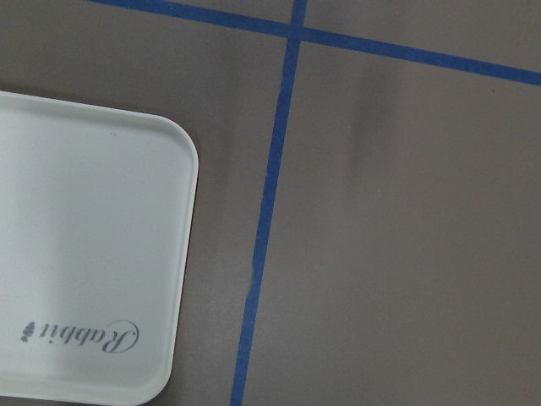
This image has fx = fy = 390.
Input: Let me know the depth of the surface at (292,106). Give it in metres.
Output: 0.298 metres
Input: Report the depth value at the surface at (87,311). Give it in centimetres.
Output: 30.1 centimetres
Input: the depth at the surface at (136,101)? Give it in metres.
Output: 0.289 metres
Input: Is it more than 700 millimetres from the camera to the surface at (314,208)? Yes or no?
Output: no
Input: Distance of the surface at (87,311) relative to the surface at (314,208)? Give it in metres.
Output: 0.194 metres
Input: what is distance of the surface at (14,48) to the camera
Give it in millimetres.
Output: 279 millimetres
